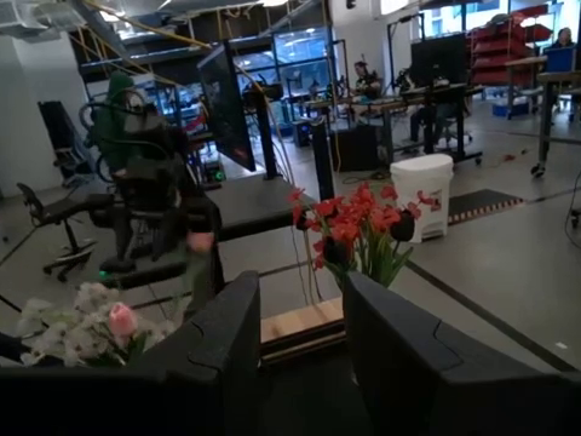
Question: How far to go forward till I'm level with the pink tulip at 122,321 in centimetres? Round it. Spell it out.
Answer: Thirty centimetres.

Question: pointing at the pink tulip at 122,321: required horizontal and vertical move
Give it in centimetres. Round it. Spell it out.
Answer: Left eighteen centimetres, down twenty-two centimetres.

